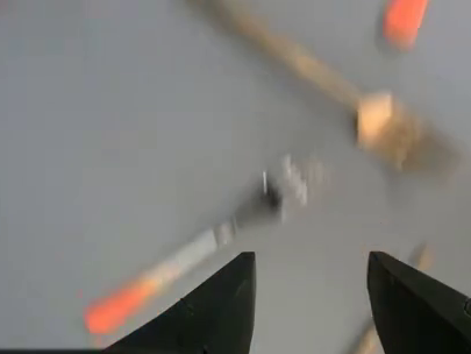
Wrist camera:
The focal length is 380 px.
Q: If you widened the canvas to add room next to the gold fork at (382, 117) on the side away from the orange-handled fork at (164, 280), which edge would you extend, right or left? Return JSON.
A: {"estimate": "right"}
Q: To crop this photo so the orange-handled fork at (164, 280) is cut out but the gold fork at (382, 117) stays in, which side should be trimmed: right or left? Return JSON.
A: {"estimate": "left"}
